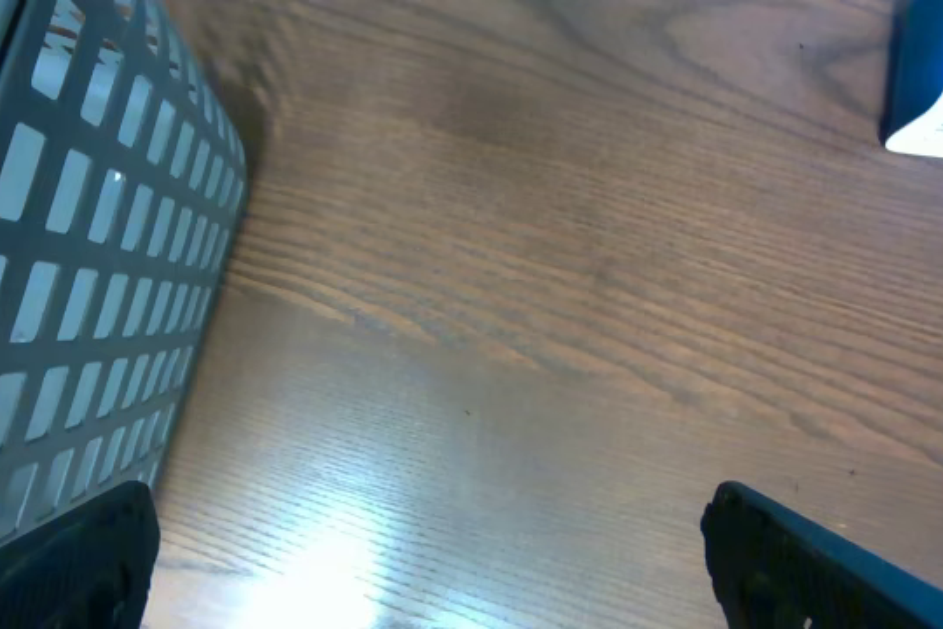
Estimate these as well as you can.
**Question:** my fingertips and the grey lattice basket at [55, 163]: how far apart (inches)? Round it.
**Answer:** 6

